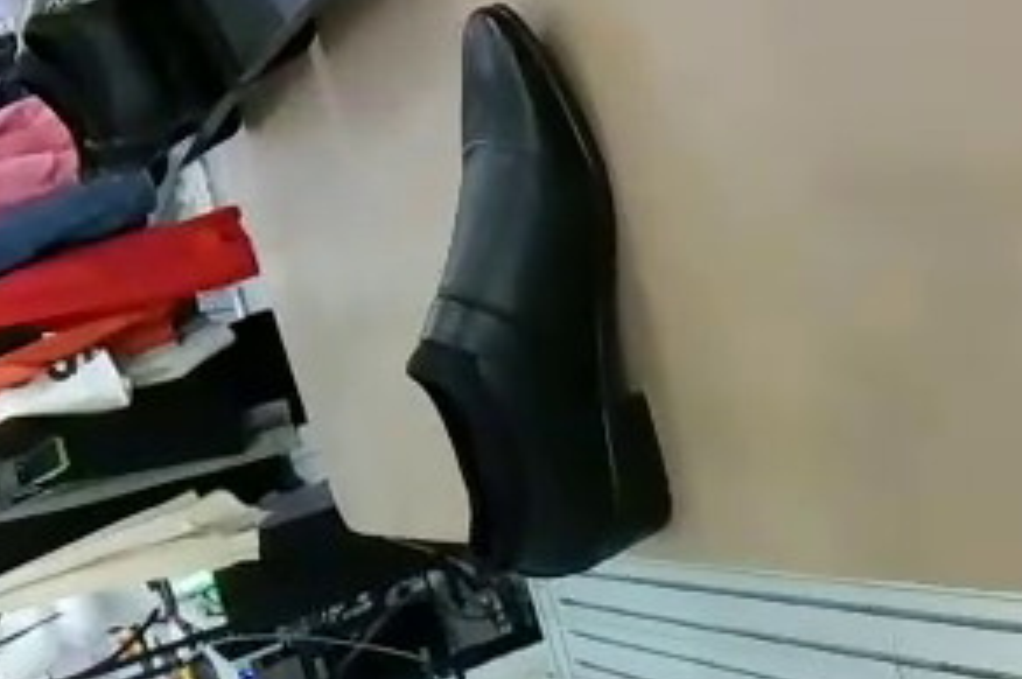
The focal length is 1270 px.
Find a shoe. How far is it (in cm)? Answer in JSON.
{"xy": [523, 369], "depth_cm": 57.8}
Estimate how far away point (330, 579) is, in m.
3.29
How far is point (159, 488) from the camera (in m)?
2.19
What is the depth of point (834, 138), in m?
0.43
